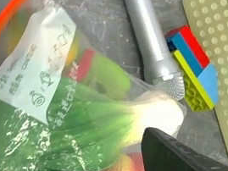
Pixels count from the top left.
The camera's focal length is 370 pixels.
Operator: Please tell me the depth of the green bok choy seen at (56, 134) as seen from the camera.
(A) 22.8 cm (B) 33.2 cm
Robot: A
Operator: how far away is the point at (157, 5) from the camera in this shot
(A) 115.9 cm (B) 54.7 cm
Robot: B
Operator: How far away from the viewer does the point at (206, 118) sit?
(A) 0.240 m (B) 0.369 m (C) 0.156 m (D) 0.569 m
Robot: D
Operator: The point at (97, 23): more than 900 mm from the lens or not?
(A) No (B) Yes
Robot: A
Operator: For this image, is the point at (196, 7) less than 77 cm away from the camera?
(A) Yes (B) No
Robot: A
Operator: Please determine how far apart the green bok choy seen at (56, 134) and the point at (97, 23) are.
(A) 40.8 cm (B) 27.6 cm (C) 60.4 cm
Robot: B
